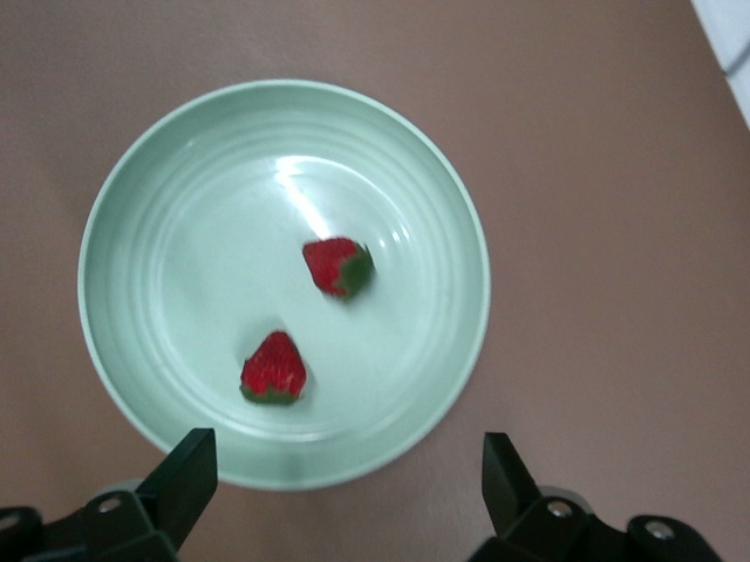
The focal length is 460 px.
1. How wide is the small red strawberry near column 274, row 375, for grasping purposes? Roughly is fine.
3 centimetres
